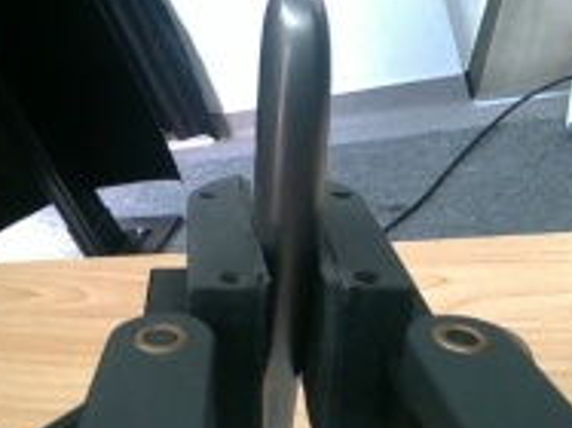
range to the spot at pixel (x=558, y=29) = 1.76 m
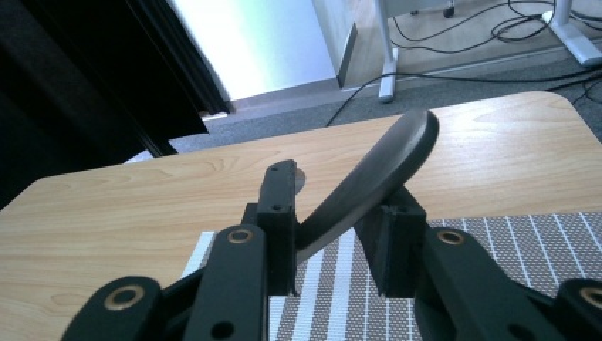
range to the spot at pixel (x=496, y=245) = 0.19 m
